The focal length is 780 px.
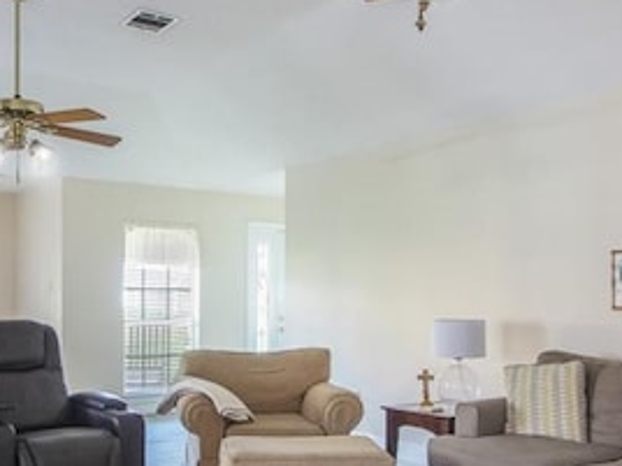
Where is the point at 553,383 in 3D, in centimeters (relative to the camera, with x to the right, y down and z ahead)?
(131, 83, 432)

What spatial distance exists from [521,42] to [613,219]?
115cm

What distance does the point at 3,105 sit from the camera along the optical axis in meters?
3.91

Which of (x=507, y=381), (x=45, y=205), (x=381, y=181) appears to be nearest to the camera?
(x=507, y=381)

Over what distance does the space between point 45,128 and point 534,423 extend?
10.2 feet

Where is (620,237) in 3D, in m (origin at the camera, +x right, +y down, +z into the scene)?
(1.76, 0.03, 4.61)

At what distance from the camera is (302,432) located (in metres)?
4.45

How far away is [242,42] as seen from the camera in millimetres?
5015

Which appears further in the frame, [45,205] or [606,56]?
[45,205]

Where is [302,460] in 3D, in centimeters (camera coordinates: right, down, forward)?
(-5, 110, 370)

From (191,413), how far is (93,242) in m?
3.52

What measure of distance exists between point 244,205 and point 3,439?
4989 millimetres

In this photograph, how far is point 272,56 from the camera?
5.22 m

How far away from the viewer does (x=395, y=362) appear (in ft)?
19.5

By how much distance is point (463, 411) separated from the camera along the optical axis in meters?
4.43

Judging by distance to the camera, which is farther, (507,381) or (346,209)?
(346,209)

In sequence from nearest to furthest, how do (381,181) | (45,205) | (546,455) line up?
(546,455) < (381,181) < (45,205)

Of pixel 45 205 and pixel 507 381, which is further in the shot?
pixel 45 205

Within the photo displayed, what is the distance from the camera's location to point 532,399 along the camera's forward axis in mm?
4366

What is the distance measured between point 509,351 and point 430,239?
1.03m

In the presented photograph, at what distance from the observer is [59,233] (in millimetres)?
7219

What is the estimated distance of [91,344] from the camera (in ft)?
23.8

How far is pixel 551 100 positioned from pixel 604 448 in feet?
6.91
